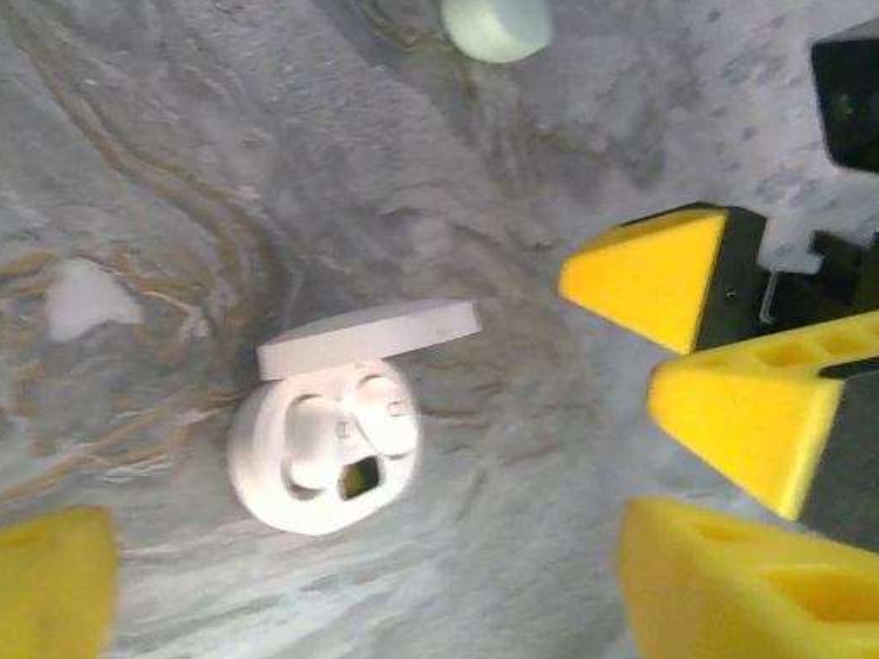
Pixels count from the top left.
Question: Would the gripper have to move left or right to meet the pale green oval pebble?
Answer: right

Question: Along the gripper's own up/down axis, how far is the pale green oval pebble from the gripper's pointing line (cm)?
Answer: 5.9 centimetres up

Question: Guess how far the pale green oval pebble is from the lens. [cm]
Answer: 26.9 centimetres

